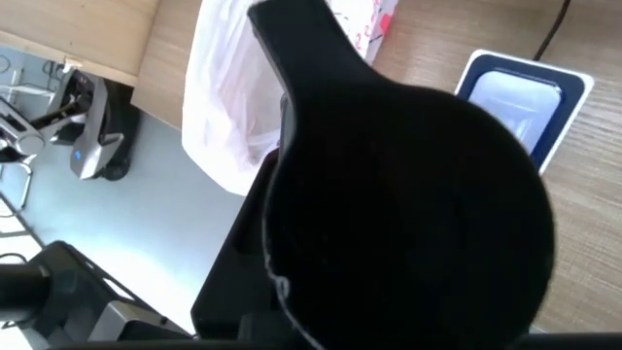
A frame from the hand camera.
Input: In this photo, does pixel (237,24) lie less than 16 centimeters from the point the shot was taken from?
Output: No.
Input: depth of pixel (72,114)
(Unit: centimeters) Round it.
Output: 154 centimeters.
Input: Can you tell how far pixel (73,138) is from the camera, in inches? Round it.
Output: 62 inches.
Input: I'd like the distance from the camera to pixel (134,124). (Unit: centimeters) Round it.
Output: 163 centimeters.
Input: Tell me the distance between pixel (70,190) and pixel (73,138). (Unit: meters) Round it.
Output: 0.64 meters.
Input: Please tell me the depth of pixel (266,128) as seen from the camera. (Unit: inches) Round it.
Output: 18 inches.
